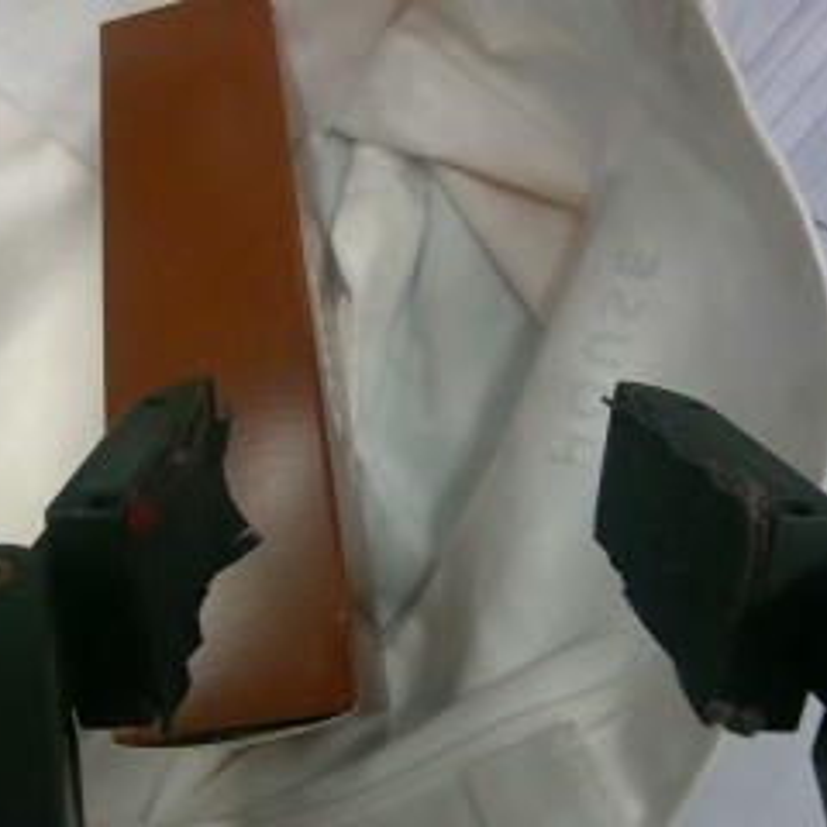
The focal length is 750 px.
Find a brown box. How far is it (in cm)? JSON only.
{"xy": [205, 263], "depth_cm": 17.0}
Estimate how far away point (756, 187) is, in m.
0.136
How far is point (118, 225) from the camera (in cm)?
17.8
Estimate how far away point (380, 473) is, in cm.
21.3
